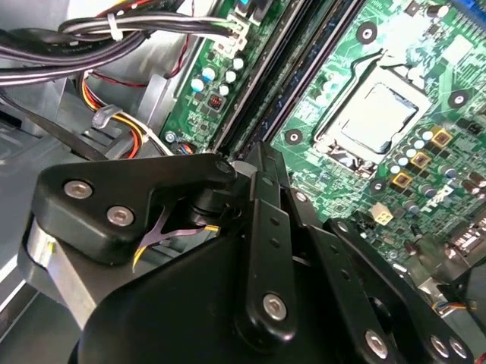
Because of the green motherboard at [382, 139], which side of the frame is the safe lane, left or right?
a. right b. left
b.
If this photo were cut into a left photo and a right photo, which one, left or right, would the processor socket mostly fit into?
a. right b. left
a.
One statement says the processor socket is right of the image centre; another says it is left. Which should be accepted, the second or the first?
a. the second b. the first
b.
